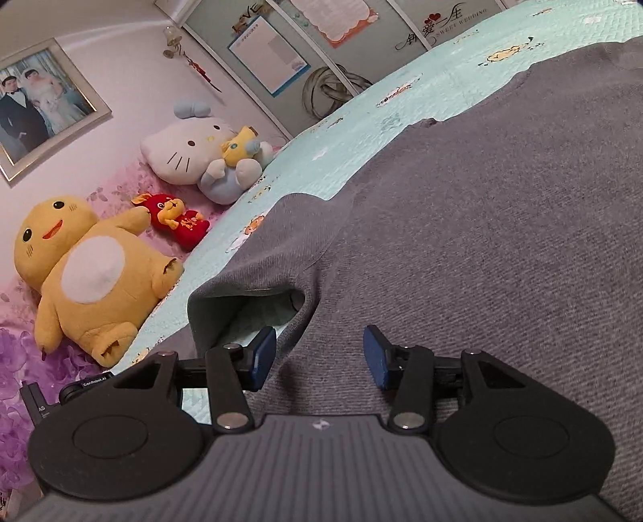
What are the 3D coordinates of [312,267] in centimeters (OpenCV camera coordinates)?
(-0.8, 0.3, 21.2)

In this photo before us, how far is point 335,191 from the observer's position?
0.38 metres

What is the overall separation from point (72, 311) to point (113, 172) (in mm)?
786

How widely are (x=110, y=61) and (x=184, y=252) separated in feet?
5.04

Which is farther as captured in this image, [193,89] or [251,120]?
[251,120]

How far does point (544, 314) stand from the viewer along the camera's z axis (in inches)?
3.41

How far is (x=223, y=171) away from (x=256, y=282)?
1.14m

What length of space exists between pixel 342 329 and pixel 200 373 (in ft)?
0.26

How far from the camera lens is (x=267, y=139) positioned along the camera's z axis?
2200mm

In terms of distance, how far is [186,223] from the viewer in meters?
1.10

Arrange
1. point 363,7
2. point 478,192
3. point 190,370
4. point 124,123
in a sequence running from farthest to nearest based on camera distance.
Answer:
point 363,7 → point 124,123 → point 478,192 → point 190,370

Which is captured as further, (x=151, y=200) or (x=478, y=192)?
(x=151, y=200)

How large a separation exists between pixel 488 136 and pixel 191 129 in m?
1.34

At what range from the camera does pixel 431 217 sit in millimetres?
181

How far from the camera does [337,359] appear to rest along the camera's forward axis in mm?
140

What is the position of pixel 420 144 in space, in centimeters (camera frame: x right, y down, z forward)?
(9.6, -11.7, 26.8)

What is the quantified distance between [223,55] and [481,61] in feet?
7.77

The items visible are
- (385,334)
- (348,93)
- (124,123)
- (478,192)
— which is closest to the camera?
(385,334)

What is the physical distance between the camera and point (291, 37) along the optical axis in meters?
1.79

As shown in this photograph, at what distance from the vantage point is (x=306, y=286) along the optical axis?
199 mm

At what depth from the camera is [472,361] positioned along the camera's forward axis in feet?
0.27

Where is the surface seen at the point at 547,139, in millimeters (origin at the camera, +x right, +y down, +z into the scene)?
(145, -80, 142)

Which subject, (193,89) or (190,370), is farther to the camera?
(193,89)
